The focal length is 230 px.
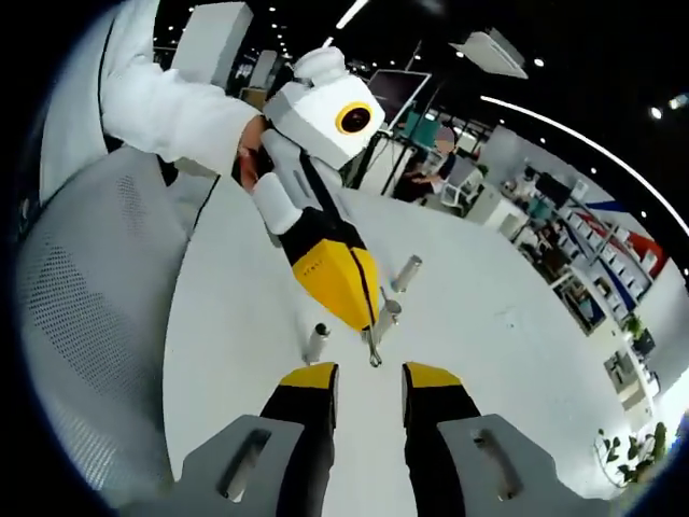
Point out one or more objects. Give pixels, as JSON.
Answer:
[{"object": "held cotter pin", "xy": [374, 349]}]

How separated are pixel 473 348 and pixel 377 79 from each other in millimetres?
960

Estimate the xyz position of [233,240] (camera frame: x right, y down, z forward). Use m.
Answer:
(-0.191, -0.035, 0.310)

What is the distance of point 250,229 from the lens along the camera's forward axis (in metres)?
0.342

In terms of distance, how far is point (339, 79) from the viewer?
4.50 inches

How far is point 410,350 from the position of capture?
0.916ft

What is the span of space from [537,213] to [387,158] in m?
2.880

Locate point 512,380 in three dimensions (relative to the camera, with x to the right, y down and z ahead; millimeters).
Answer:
(262, 199, 285)

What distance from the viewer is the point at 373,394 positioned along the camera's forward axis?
0.707ft

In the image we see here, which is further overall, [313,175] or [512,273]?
[512,273]

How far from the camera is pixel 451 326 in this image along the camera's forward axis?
1.122ft

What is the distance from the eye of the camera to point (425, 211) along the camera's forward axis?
71.7 cm

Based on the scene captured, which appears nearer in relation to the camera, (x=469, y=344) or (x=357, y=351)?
(x=357, y=351)

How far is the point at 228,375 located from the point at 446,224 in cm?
70.9

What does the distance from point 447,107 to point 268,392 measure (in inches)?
84.07

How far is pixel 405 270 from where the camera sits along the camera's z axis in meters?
0.341

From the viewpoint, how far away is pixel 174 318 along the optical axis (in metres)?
0.187

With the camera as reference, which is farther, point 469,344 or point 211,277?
point 469,344
